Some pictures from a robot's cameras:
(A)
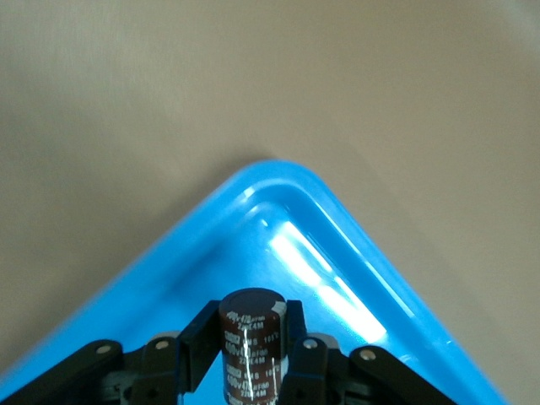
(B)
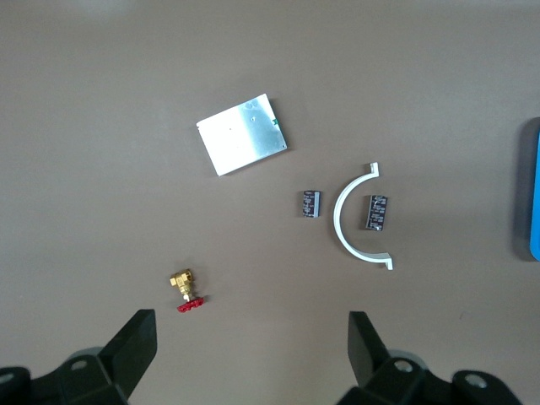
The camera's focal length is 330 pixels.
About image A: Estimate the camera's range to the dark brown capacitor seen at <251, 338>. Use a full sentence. The dark brown capacitor seen at <251, 338> is at a depth of 132 mm.
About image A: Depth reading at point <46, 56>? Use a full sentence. The camera's distance to point <46, 56> comes out to 188 mm.
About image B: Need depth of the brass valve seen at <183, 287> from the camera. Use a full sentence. The depth of the brass valve seen at <183, 287> is 622 mm.
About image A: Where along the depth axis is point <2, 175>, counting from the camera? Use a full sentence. Relative to the camera, point <2, 175> sits at a depth of 185 mm.
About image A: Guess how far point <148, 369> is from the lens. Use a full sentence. The distance from the camera to point <148, 369> is 96 mm.
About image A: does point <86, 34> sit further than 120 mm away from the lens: Yes
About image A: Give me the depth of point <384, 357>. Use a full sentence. By my estimate, point <384, 357> is 108 mm from the camera.
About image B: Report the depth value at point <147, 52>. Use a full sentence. The camera is separated from point <147, 52> by 584 mm.
